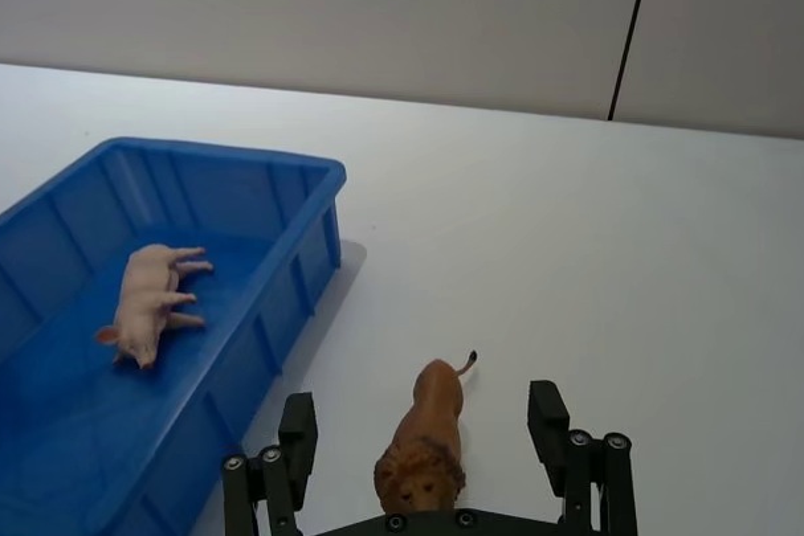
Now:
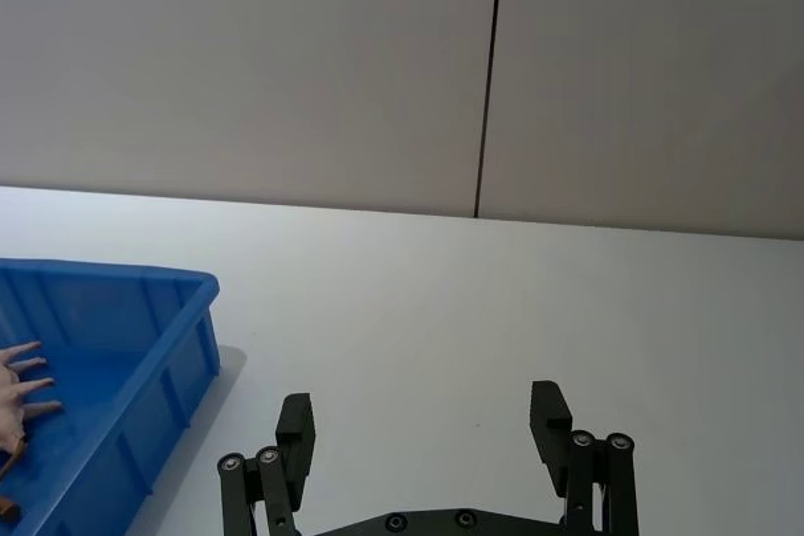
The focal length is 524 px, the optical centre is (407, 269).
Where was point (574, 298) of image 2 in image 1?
[727, 216]
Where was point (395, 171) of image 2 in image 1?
[525, 64]
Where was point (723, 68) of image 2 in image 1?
out of view
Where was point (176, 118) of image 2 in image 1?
[295, 1]
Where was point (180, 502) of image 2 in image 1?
[307, 386]
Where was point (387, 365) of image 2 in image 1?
[513, 272]
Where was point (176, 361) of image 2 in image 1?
[304, 249]
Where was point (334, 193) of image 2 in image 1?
[455, 89]
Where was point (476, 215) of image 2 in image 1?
[611, 117]
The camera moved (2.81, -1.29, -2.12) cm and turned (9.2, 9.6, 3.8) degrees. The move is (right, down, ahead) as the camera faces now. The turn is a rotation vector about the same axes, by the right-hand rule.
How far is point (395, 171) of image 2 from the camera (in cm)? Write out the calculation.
Match in image 1: (525, 64)
Lens distortion: small
Without the rotation = (525, 64) rotated by (-9.2, -9.6, -3.8) degrees = (422, 155)
Parallax in x = 422 - 395 = 27 px
Pixels from centre = 422 - 407 = 15 px
Depth = (focal length × move right - pixels from centre × move ahead) / parallax = (524 × 2.81 - 15 × (-2.12)) / 27 = (1472.44 - (-31.8)) / 27 = 1504.24 / 27 = 55.7 cm
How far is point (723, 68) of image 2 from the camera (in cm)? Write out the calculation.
Match in image 1: out of view, so can't triangulate
Depth by eye ≈ 46.0 cm
